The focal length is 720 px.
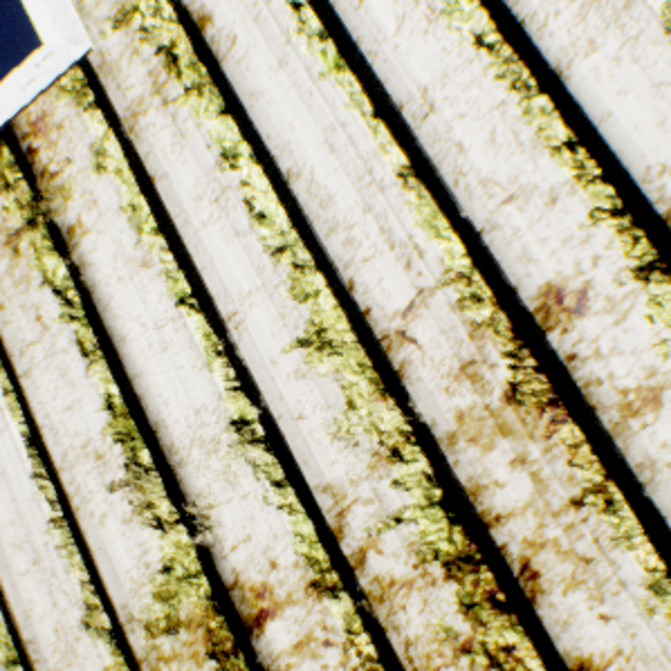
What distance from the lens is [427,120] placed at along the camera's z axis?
1458mm

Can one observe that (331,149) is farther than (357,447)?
Yes

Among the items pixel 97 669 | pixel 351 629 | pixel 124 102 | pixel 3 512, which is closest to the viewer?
pixel 351 629

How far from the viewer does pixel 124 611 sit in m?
1.41

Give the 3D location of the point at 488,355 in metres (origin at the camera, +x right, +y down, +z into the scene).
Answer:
(0.26, 0.04, 1.33)

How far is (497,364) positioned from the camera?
1321 mm

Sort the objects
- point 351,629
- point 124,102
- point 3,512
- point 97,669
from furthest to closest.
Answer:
1. point 124,102
2. point 3,512
3. point 97,669
4. point 351,629

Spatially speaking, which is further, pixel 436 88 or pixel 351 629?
pixel 436 88

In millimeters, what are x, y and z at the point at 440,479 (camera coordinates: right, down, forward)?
(185, 265, 1301)

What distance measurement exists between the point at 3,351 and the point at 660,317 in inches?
53.7

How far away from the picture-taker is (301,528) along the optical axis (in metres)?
1.35

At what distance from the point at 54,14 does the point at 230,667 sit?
1542 mm

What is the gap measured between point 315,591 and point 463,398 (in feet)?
1.49

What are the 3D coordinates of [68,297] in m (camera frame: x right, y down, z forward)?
(-0.61, -0.08, 1.61)

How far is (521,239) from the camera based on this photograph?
53.5 inches

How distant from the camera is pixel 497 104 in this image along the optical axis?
1.43 metres

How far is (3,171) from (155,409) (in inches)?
29.1

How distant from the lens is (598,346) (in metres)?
1.28

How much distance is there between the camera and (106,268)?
5.23ft

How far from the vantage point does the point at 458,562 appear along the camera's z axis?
4.14ft

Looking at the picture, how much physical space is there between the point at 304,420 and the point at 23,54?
4.79 m

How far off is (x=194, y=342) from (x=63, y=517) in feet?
1.60

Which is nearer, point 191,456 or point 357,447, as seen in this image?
point 357,447
